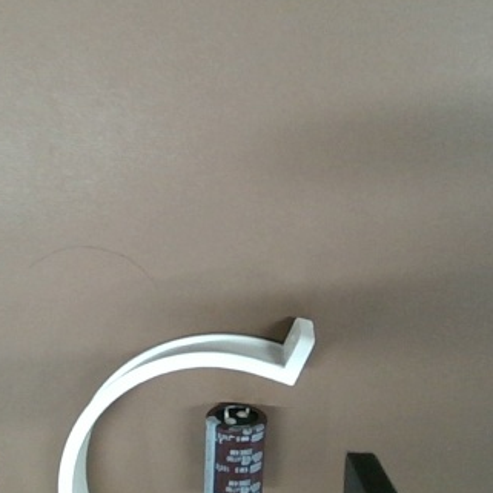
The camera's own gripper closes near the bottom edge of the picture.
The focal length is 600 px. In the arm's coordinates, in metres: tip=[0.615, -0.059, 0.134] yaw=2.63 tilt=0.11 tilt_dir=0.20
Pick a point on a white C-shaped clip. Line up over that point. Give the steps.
White C-shaped clip: pixel (91, 421)
Going straight down, the gripper lands at: (203, 355)
Offset right in the picture ≈ -0.055 m
Offset up in the picture ≈ -0.034 m
Picture right, in the arm's axes = (cos(yaw), sin(yaw)) = (cos(2.63), sin(2.63)) = (-0.872, 0.490)
Picture up, in the arm's axes = (-sin(yaw), cos(yaw)) = (-0.490, -0.872)
Move = offset right · picture right + offset up · picture up = -0.055 · (-0.872, 0.490) + (-0.034) · (-0.490, -0.872) = (0.065, 0.003) m
Goal = tip + move = (0.615, -0.059) + (0.065, 0.003) = (0.680, -0.056) m
Length of the move = √(0.065² + 0.003²) = 0.065 m
Lined up before moving (within 0.02 m)? 0.065 ≥ 0.02, so no
